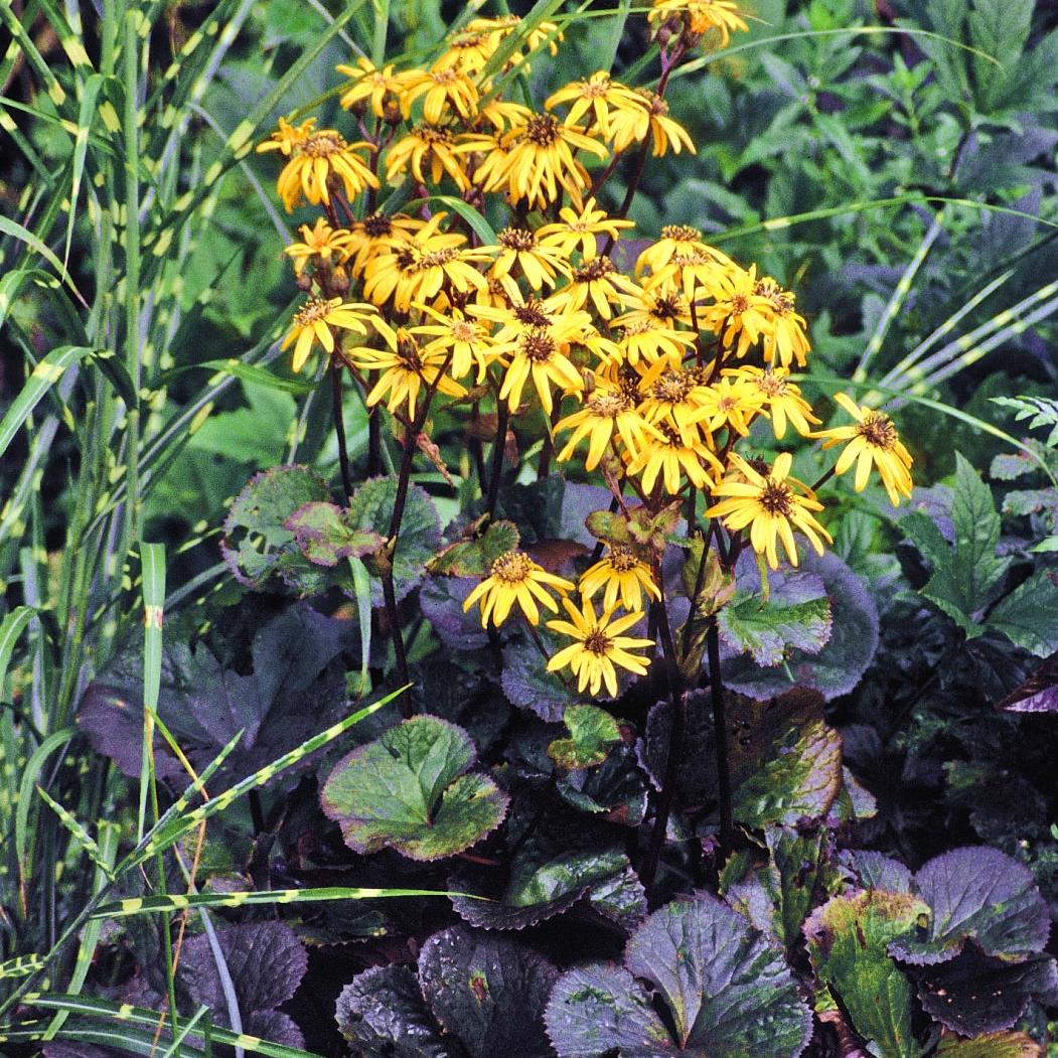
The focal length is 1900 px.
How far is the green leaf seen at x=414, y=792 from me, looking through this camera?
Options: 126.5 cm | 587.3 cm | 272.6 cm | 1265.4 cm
126.5 cm
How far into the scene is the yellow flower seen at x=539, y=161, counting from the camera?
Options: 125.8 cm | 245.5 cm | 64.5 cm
125.8 cm
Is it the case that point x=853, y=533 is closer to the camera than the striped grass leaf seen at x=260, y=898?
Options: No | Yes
No
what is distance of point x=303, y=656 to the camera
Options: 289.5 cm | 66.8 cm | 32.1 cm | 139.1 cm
139.1 cm
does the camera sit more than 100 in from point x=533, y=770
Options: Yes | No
No
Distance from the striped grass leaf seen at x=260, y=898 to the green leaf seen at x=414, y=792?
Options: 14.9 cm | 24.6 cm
14.9 cm
